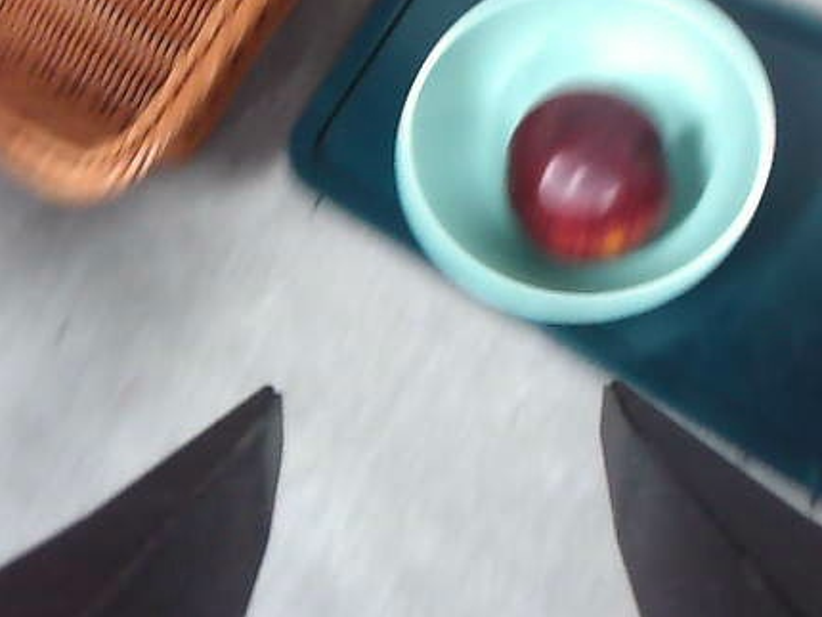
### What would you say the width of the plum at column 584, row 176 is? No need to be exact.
5 cm

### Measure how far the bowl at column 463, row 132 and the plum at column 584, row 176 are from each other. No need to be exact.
6 cm

